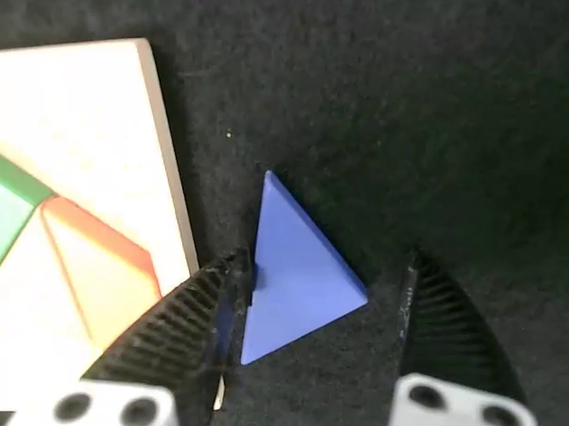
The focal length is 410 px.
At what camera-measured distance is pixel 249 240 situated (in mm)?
120

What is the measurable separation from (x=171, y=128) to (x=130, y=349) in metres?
0.05

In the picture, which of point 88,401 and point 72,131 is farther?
point 72,131

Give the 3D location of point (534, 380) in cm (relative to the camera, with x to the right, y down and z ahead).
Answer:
(8.6, 5.8, 14.4)

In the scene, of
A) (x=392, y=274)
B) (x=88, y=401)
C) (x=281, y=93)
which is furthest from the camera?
(x=392, y=274)

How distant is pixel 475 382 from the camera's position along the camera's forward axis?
80 mm

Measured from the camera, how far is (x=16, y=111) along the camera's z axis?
0.10 meters

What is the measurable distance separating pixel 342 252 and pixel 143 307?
0.06 m

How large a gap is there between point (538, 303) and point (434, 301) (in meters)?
0.05

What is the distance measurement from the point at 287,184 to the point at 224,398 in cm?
9.2

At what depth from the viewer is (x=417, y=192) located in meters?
0.11

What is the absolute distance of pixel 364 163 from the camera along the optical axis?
10.7 cm

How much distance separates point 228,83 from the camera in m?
0.10

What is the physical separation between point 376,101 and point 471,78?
0.86 inches

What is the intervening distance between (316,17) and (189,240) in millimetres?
68

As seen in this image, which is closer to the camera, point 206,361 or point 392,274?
point 206,361

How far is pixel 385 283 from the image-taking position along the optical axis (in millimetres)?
126

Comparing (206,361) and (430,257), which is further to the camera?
(430,257)

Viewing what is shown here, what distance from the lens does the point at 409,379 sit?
0.262 ft

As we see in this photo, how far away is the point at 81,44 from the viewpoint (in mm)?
95

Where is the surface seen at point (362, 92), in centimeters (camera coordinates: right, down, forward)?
(1.9, -2.9, 9.8)

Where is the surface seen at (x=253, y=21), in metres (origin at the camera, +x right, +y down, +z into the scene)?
(-0.007, -0.043, 0.091)

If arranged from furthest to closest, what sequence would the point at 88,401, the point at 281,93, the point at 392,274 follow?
the point at 392,274
the point at 281,93
the point at 88,401
